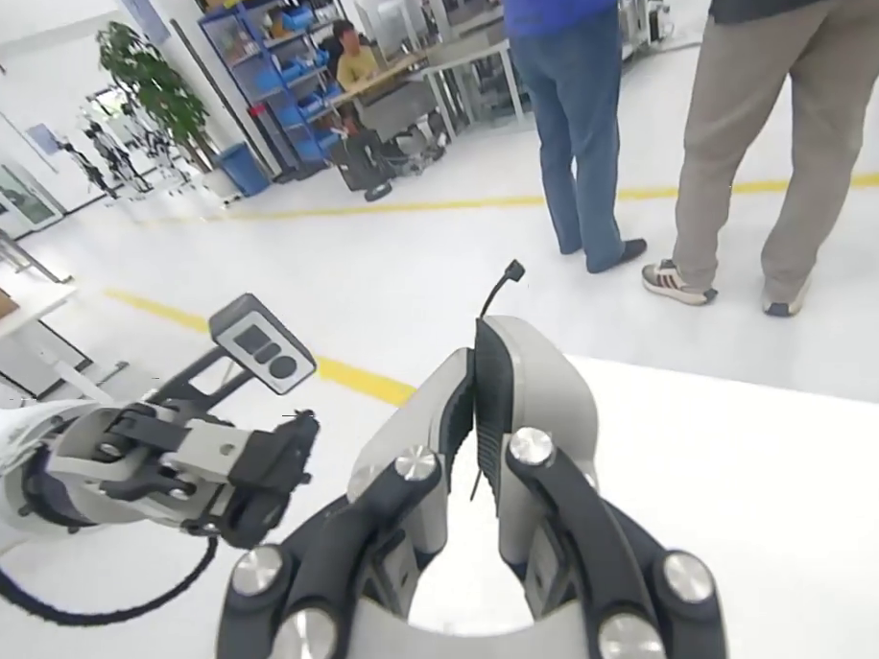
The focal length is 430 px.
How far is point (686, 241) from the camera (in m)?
1.35
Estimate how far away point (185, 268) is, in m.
3.90
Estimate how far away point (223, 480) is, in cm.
18.2
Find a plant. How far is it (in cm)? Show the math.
Position in the image: (134, 61)
Edge pixels: (145, 110), (181, 75)
Span in pixels = √((181 − 145)² + (110 − 75)²) = 50 px
Real span ≈ 53.5 cm
Distance = focal length × real span / span in pixels = 430 × 53.5 / 50 = 460.1 cm
